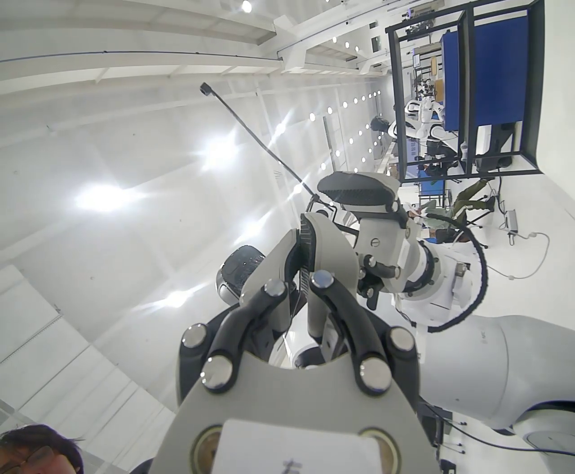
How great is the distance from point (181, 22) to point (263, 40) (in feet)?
8.716

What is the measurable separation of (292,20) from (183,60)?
380.3cm

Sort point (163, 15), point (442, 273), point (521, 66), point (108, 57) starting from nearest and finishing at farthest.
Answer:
1. point (442, 273)
2. point (521, 66)
3. point (108, 57)
4. point (163, 15)

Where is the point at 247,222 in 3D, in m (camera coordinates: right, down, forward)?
(-1.383, -0.143, 5.925)

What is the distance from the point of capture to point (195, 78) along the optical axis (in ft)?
15.215

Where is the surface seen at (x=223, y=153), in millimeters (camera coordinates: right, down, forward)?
(-1863, -1854, 5258)

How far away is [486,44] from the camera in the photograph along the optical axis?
117.8 cm

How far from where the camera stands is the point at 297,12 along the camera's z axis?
581.0 centimetres

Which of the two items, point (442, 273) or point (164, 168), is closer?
point (442, 273)

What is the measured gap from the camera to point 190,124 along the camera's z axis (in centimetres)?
464.8

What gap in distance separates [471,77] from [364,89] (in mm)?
9195

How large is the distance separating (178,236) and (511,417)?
5.265 metres

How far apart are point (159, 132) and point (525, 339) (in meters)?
5.501

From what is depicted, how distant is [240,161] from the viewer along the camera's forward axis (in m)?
5.621

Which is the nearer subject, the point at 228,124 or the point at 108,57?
the point at 108,57

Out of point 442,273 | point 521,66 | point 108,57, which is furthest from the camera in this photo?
point 108,57

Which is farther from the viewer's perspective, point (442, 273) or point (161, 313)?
point (161, 313)

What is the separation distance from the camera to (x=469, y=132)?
1.091 m

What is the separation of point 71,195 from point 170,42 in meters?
3.517

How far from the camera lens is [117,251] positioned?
380.3 cm

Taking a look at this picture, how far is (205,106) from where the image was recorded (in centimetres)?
485.7

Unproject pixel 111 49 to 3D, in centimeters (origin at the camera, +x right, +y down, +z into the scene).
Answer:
(-328.1, -308.8, 327.4)

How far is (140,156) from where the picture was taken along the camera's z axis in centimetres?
398.4
